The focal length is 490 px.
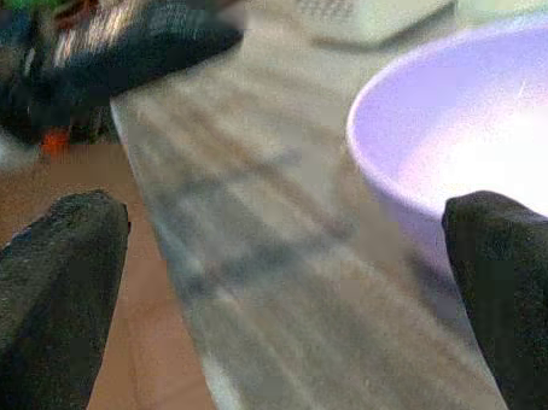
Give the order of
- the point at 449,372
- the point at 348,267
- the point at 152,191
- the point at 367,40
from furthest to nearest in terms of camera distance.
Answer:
the point at 367,40 > the point at 152,191 > the point at 348,267 > the point at 449,372

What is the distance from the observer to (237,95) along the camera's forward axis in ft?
1.335

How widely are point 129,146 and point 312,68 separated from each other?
16.5cm

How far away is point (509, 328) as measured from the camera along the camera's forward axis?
76mm

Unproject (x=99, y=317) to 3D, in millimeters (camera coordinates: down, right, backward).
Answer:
(19, -29, -83)

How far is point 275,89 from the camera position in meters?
0.395

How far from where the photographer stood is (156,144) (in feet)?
1.204

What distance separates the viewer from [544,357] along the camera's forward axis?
0.067m

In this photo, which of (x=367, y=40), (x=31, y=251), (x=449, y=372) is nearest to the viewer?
(x=31, y=251)

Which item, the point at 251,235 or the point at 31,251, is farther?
the point at 251,235

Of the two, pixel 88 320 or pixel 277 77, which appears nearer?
pixel 88 320

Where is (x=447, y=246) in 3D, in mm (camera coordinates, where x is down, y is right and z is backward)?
(9, 36, -101)

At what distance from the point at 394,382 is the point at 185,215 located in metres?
0.153

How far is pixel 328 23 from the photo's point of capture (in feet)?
1.383

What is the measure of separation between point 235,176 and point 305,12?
0.217 m

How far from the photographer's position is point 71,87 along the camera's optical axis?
0.528 ft

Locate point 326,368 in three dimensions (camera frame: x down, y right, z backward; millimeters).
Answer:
(56, 18, -168)

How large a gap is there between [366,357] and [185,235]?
0.123m

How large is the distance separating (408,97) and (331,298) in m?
0.087

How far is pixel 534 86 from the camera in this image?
0.202 meters

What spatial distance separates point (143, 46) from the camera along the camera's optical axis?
0.158 meters

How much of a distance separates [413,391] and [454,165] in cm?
9.6
